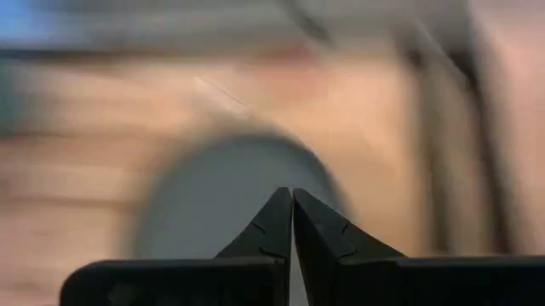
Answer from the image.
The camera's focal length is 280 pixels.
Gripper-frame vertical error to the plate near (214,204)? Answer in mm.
down 123 millimeters
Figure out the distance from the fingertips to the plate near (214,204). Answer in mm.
248 millimeters
